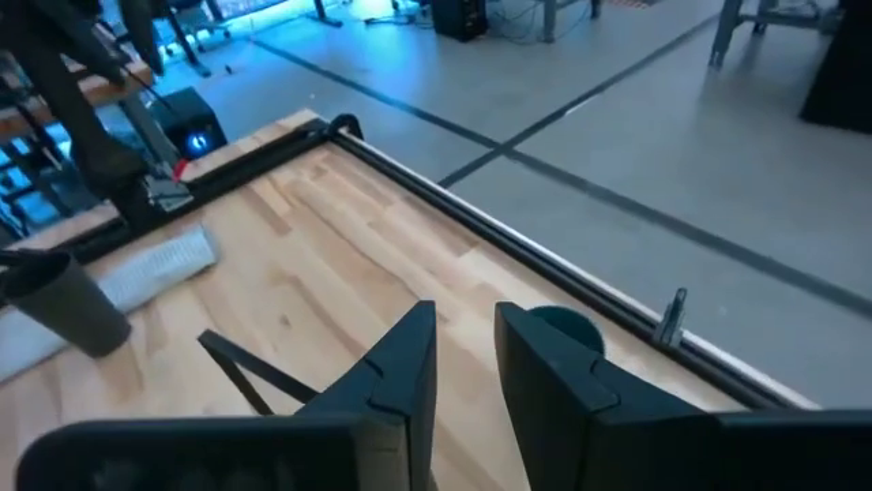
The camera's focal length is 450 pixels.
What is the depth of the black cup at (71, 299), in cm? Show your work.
Real span ≈ 7.4 cm
Opposite edges: (51, 330), (88, 275)
Span in the image = √((88 − 51)² + (330 − 275)²) = 66 px
Distance from the camera = focal length × real span ÷ span in the image = 450 × 7.4 ÷ 66 = 50.5 cm
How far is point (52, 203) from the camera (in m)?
2.33
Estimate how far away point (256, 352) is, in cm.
54.3
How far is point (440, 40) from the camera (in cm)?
370.3
